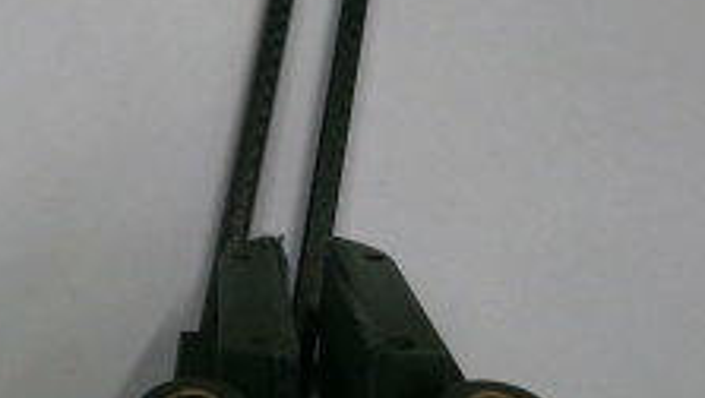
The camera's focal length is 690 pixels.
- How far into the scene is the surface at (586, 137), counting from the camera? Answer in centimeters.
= 14.7
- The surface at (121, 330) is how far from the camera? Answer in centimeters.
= 11.0
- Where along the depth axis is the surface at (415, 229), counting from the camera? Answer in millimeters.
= 130
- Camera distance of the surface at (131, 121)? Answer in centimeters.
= 13.3
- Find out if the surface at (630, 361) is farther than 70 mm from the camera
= Yes
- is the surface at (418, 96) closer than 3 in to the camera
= No
